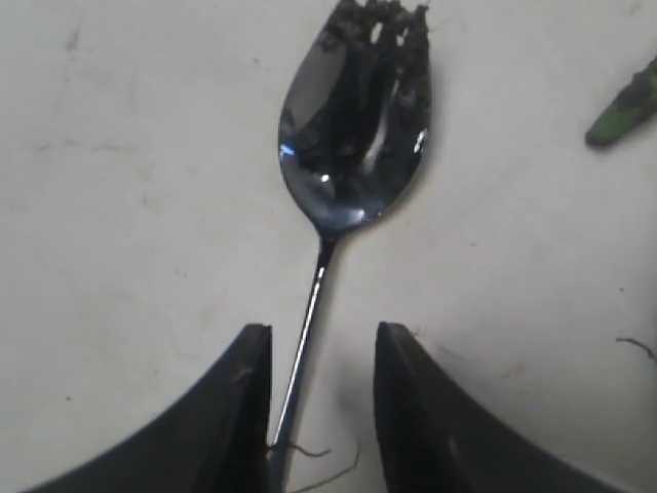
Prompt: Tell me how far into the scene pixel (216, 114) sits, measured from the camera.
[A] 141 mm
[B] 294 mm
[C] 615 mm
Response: [A]

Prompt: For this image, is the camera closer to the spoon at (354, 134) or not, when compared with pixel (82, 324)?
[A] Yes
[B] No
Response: [A]

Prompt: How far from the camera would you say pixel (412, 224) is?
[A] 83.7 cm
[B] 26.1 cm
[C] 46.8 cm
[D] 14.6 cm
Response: [D]

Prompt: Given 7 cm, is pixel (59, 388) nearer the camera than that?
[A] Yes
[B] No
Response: [B]

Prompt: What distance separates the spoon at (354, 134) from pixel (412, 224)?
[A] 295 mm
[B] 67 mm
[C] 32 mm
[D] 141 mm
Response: [C]

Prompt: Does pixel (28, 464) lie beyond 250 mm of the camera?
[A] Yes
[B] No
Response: [B]

